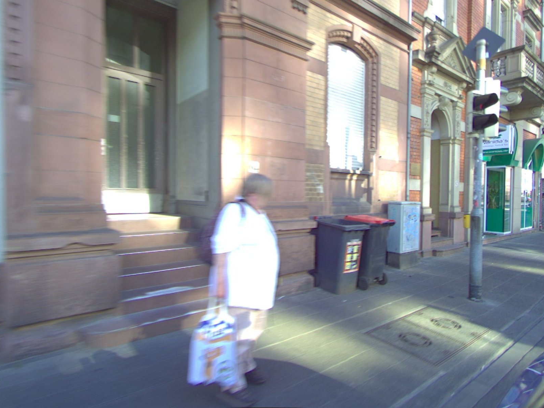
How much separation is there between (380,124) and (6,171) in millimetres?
6054

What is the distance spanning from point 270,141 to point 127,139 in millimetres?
2446

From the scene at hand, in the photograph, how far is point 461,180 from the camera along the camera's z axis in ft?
29.9

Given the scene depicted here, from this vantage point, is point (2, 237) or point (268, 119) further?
point (268, 119)

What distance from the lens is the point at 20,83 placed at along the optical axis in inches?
110

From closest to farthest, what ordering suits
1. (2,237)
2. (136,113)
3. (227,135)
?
1. (2,237)
2. (227,135)
3. (136,113)

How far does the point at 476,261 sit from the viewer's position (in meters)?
7.16

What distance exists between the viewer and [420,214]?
7.82 metres

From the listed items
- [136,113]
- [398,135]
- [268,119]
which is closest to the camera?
[268,119]

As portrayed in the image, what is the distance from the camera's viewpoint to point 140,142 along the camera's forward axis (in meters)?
5.50

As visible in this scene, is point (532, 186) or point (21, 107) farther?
point (532, 186)

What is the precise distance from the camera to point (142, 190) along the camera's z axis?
18.1 feet

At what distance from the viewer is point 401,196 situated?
732cm

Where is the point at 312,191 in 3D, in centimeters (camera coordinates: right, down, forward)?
(67, -19, 558)

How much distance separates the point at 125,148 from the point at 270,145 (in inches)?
96.2

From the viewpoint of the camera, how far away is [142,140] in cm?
553

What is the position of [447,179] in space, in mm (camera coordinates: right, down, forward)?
(4646, -639, 9032)

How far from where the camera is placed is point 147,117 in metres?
5.55

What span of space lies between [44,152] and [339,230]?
3652mm

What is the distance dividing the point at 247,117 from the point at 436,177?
22.8ft

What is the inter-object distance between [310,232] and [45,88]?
3716 mm

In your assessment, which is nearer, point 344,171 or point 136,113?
point 136,113

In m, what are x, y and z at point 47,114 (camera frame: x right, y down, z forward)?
(-2.00, -0.76, 2.96)
